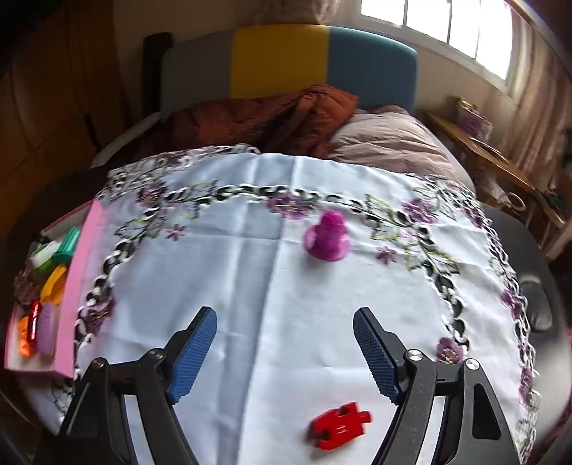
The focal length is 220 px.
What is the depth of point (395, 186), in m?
0.34
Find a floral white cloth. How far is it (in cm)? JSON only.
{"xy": [203, 226], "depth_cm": 26.7}
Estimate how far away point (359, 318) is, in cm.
10.7
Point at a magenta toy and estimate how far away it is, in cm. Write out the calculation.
Pixel: (326, 241)
Edges: (313, 256), (344, 225)
Size in the image = sqrt((344 - 313)**2 + (256 - 225)**2) = 44 px
Real size ~ 5.0 cm
Distance = focal length * real size / size in the image = 220 * 5.0 / 44 = 25.0 cm
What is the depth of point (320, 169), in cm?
35.9
